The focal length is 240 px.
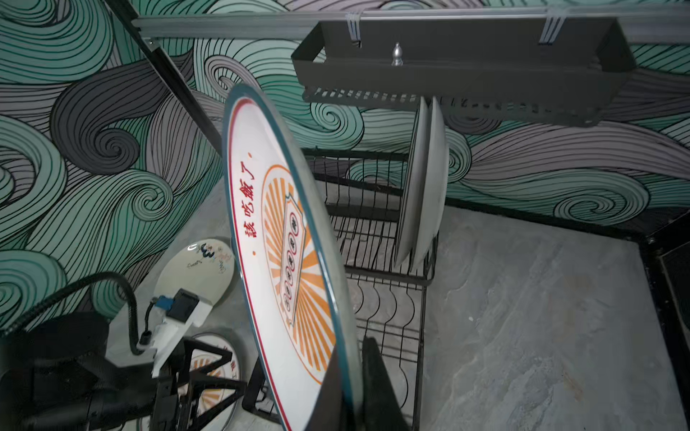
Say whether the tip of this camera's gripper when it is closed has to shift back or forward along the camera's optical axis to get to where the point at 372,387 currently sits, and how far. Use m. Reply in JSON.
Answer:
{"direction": "back", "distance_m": 0.025}

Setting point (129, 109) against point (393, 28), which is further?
point (129, 109)

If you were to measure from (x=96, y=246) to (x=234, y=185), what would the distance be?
2.182 ft

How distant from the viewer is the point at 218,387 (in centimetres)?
32.6

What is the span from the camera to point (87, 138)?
537mm

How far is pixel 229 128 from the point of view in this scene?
16.5cm

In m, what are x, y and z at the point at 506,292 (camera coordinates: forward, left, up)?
(0.508, -0.324, -0.154)

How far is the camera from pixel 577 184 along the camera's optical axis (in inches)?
20.09

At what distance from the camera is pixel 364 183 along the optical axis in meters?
0.71

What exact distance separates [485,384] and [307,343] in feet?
1.42

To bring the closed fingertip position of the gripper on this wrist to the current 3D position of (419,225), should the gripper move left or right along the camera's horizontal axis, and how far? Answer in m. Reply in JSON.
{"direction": "right", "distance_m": 0.069}

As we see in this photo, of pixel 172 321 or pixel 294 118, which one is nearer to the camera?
pixel 172 321

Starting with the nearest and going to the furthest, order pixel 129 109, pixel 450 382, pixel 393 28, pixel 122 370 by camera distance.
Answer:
pixel 122 370
pixel 393 28
pixel 450 382
pixel 129 109

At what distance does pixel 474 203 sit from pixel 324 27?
20.13 inches

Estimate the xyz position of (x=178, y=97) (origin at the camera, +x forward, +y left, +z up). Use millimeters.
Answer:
(685, 491, 306)

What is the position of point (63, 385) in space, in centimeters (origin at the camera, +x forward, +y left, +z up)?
(24.9, 29.6, -16.5)

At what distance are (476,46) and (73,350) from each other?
1.943 ft

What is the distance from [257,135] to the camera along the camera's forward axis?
0.14 metres

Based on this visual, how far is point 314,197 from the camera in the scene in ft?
0.23

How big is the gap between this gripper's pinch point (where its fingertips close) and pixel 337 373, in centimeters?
2.2

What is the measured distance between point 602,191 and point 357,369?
2.246ft

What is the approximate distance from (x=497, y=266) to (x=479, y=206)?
0.16 meters

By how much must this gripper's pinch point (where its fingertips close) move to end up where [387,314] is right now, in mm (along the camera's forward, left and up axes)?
(410, -75, -145)

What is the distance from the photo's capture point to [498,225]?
1.947ft

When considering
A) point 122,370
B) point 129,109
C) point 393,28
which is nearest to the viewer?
point 122,370

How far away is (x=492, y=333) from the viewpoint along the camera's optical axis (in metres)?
0.47

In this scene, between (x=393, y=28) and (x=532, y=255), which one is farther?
(x=532, y=255)
